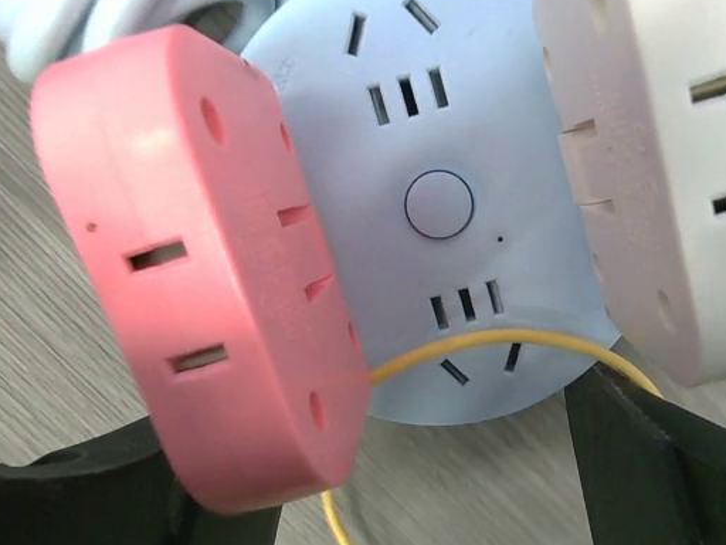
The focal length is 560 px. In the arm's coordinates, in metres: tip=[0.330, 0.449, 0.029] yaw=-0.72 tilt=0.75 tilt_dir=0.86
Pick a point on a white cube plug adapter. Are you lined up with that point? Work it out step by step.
White cube plug adapter: at (669, 54)
Where the gripper would land if it went straight down: (432, 363)
Error right in the image ≈ 0.027 m
Error up in the image ≈ 0.054 m
Image right, in the arm's axes = (cos(yaw), sin(yaw)) = (cos(-0.72), sin(-0.72)) = (0.752, -0.659)
Image up, in the arm's axes = (-sin(yaw), cos(yaw)) = (0.659, 0.752)
Move = error right × image right + error up × image up = 0.027 × (0.752, -0.659) + 0.054 × (0.659, 0.752) = (0.056, 0.023) m
New position = tip + move = (0.330, 0.449) + (0.056, 0.023) = (0.386, 0.472) m
Length of the move = √(0.056² + 0.023²) = 0.061 m
Lined up (within 0.02 m)? 0.061 ≥ 0.02, so no
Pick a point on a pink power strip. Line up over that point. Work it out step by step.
Pink power strip: at (165, 146)
Where the gripper would land if it went straight down: (432, 363)
Error right in the image ≈ -0.026 m
Error up in the image ≈ 0.045 m
Image right, in the arm's axes = (cos(yaw), sin(yaw)) = (cos(-0.72), sin(-0.72)) = (0.752, -0.659)
Image up, in the arm's axes = (-sin(yaw), cos(yaw)) = (0.659, 0.752)
Move = error right × image right + error up × image up = -0.026 × (0.752, -0.659) + 0.045 × (0.659, 0.752) = (0.010, 0.051) m
New position = tip + move = (0.330, 0.449) + (0.010, 0.051) = (0.340, 0.500) m
Length of the move = √(0.010² + 0.051²) = 0.052 m
Lined up already (within 0.02 m)? 0.052 ≥ 0.02, so no
